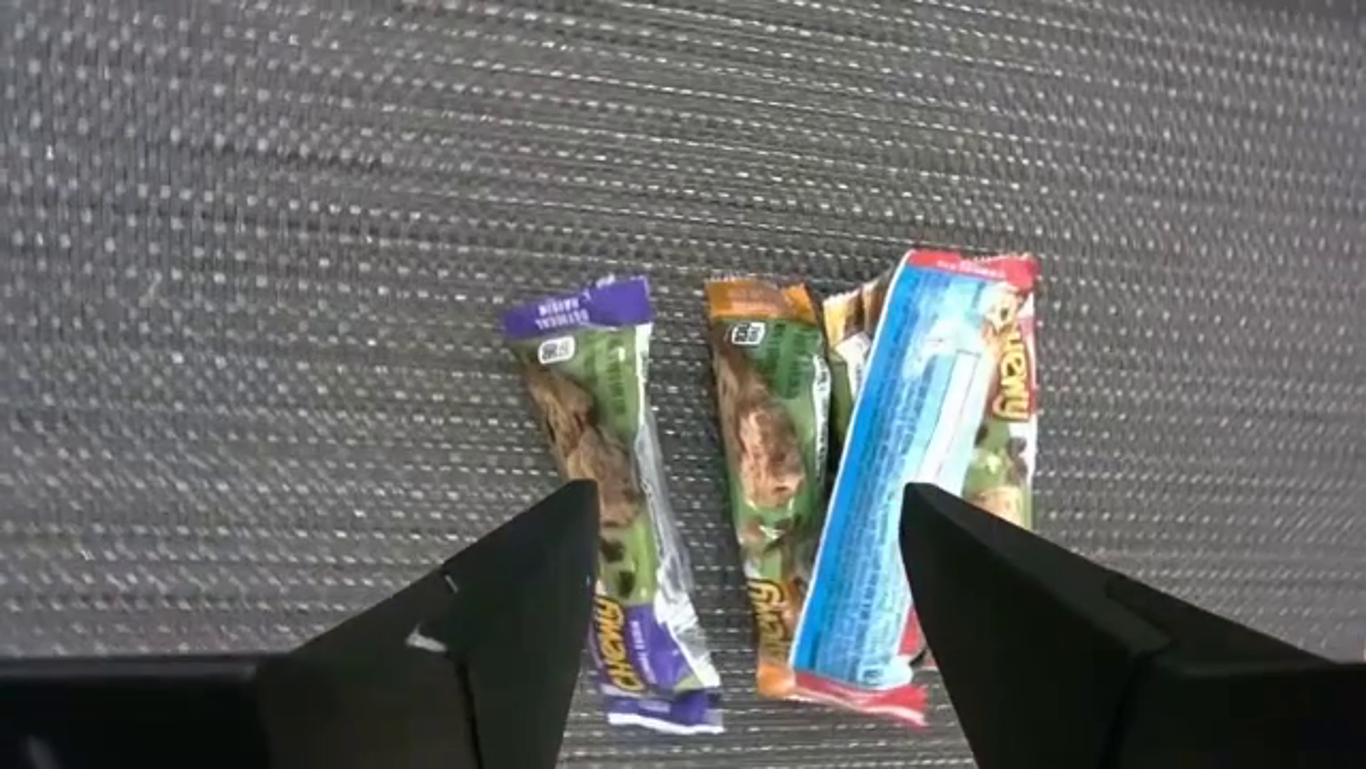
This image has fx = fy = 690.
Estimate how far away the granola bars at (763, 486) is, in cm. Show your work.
Real size ≈ 2.7 cm
Edges: (729, 490), (825, 480)
Apparent size = √((825 - 729)² + (490 - 480)²) = 97 px
Distance from the camera = focal length · real size / apparent size = 690 · 2.7 / 97 = 19.2 cm
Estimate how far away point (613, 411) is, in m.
0.182
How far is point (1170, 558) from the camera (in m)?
0.249
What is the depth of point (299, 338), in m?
0.191
